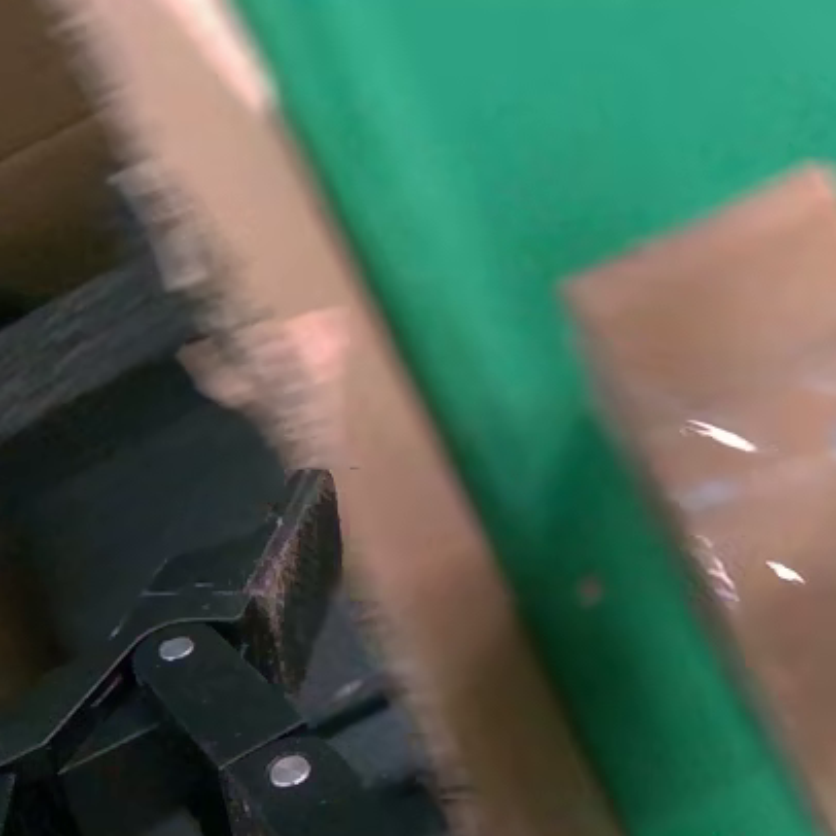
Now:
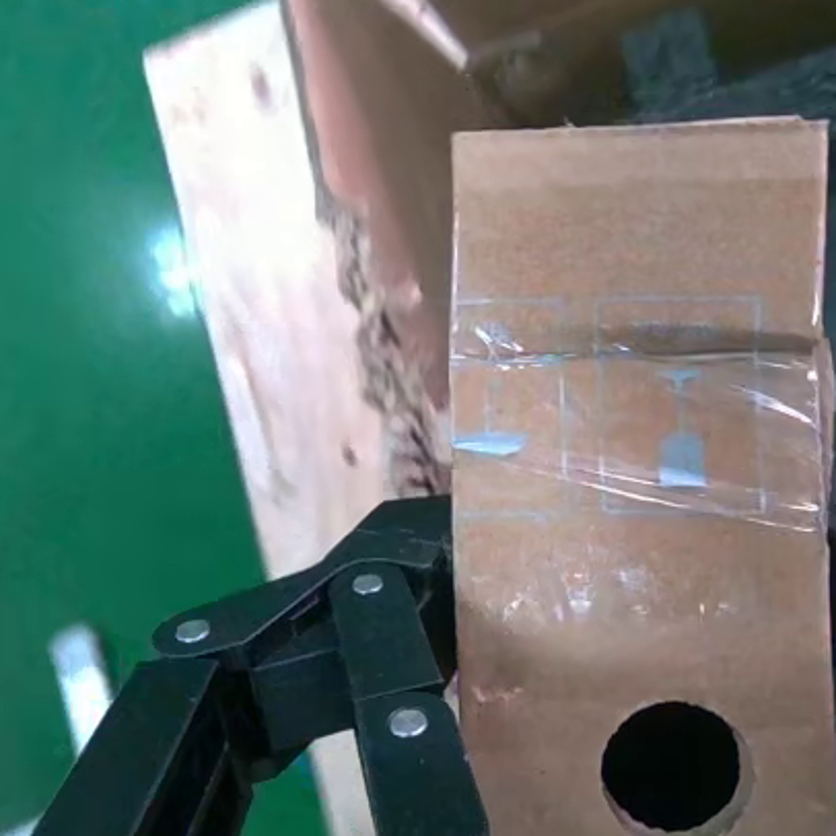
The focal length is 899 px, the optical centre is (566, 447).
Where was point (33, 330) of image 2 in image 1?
out of view
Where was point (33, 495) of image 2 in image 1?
out of view
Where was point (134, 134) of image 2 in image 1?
out of view
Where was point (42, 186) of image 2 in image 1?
out of view
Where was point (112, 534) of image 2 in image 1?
out of view
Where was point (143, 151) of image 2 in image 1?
out of view
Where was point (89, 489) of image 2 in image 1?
out of view
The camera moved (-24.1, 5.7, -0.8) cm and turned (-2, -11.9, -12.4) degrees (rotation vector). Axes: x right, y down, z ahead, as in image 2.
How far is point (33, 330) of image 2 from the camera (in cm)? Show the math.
In image 1: out of view, so can't triangulate
Depth ~ 52.8 cm
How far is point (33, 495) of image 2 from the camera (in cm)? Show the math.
In image 1: out of view, so can't triangulate
Depth ~ 53.6 cm
